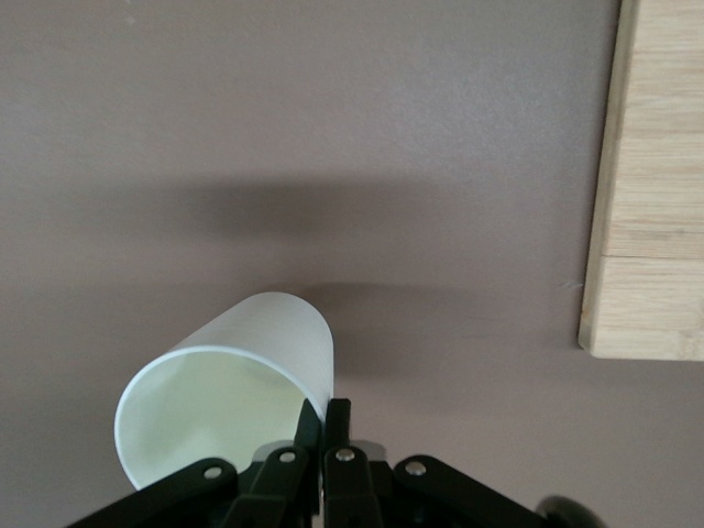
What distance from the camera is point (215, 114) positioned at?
0.718ft

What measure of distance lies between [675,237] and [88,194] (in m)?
0.308

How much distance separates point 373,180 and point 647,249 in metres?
0.142

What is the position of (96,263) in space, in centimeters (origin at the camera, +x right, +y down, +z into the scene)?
(-14.7, -0.1, 24.1)

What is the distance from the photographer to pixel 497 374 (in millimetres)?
242

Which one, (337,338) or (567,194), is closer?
(567,194)

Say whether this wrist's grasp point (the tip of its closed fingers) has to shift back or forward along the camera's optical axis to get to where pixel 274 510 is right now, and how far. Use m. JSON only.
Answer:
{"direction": "back", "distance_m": 0.076}

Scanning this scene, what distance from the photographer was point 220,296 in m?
0.241

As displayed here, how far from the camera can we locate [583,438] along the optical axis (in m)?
0.249

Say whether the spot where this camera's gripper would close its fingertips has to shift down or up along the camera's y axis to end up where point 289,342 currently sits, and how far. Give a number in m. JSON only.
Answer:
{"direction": "up", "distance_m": 0.030}

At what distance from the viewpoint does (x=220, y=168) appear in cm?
22.5

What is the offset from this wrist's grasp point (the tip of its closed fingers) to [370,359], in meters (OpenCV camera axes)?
(0.020, -0.006, 0.081)

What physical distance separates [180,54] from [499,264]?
0.197 metres

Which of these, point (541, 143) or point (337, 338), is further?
point (337, 338)

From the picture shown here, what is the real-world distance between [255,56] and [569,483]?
30.1 centimetres

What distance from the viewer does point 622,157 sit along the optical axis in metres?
0.203

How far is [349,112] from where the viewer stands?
0.215m

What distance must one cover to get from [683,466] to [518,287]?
151mm

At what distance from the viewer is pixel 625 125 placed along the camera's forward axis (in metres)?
0.200

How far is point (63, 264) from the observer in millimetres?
242

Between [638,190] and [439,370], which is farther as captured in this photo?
[439,370]

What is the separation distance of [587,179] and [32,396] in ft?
1.137

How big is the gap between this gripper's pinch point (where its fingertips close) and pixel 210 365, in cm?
7.2

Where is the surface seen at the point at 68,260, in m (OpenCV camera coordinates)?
(-0.163, -0.003, 0.241)

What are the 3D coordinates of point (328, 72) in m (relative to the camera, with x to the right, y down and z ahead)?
(-0.013, -0.096, 0.211)
